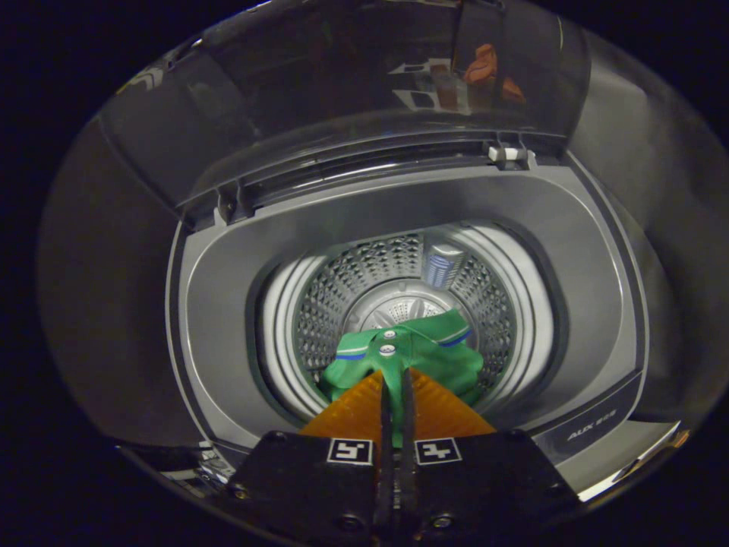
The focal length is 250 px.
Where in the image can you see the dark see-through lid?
(332, 91)

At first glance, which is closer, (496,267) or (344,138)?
(344,138)

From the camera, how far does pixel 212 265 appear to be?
16.8 cm

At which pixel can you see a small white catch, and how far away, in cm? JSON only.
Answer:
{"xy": [509, 153], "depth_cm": 13.7}

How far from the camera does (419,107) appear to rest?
4.68 inches

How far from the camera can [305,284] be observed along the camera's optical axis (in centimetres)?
22.7

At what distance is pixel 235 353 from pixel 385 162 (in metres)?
0.20

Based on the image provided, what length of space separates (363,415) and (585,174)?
23.7 centimetres

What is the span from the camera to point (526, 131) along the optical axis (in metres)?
0.12

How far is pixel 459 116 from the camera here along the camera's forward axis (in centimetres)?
12.4

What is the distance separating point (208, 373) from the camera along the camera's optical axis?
140mm

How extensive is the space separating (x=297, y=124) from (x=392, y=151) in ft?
0.22

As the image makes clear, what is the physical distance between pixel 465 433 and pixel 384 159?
0.599ft

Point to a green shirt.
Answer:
(408, 349)

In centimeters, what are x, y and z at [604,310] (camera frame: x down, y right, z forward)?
(2.8, 16.3, 11.0)

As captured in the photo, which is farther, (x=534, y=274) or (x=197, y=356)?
(x=534, y=274)

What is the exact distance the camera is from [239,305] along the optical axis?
194 mm

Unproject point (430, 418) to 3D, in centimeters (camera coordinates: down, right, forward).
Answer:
(7.0, 2.5, 8.6)

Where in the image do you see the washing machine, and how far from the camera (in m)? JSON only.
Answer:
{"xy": [211, 304], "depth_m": 0.169}

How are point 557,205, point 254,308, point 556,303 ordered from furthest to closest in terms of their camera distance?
point 254,308 > point 556,303 > point 557,205

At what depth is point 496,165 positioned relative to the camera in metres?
0.14

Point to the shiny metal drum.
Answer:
(491, 304)
